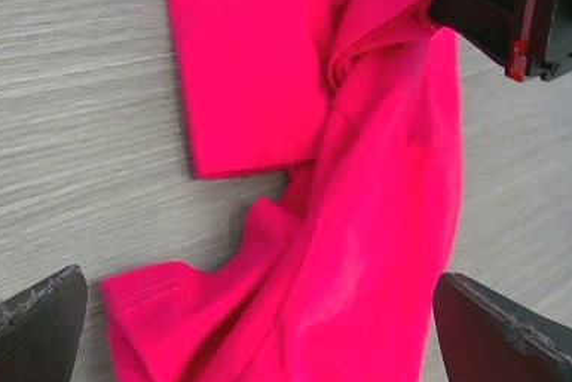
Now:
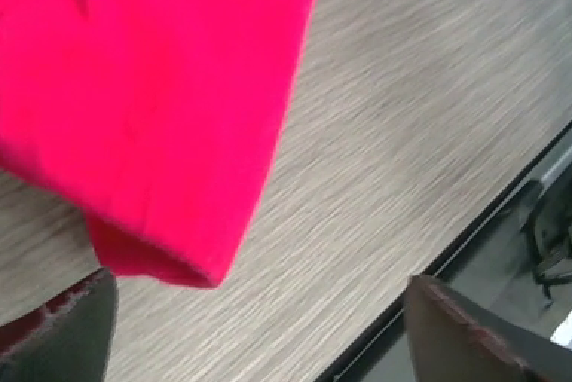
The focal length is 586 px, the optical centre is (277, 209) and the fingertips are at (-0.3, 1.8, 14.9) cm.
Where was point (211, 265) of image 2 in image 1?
out of view
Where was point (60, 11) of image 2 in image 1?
[270, 375]
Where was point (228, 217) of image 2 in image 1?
out of view
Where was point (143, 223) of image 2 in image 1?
out of view
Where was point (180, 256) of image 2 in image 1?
out of view
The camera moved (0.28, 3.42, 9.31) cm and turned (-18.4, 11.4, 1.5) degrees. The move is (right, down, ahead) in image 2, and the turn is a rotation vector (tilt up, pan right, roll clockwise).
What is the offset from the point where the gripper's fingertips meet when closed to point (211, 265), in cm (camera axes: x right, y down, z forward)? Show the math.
Match in image 1: out of view, so can't triangulate
Estimated depth: about 15.5 cm
Right of the camera = (x - centre x) * depth / focal length = (211 - 277) * 15.5 / 586 = -1.7 cm
Down from the camera = (y - centre y) * depth / focal length = (265 - 209) * 15.5 / 586 = 1.5 cm
Offset = (right, down, depth) - fingertips = (-1.7, 1.5, 15.5) - (-0.3, 1.8, 14.9) = (-1.4, -0.3, 0.6) cm
If I closed now, would that point be between the fingertips? maybe
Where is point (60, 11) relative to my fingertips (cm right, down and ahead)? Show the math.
Match in image 1: (270, 375)
Lens distortion: small
Without the rotation = (270, 375) rotated by (18.4, -11.4, -1.5) degrees = (155, 185)
Shift in y = 185 - 11 = 174 px
Pixels from centre = 185 - 209 = -24 px
Depth = (focal length * move down - pixels from centre * move ahead) / shift = (586 * 3.42 - (-24) * 9.31) / 174 = (2004.12 - (-223.44)) / 174 = 2227.56 / 174 = 12.8 cm
Right of the camera = (x - centre x) * depth / focal length = (60 - 277) * 12.8 / 586 = -4.7 cm
Down from the camera = (y - centre y) * depth / focal length = (11 - 209) * 12.8 / 586 = -4.3 cm
Offset = (right, down, depth) - fingertips = (-4.7, -4.3, 12.8) - (-0.3, 1.8, 14.9) = (-4.4, -6.1, -2.1) cm
If I closed now, would that point be between the fingertips? no
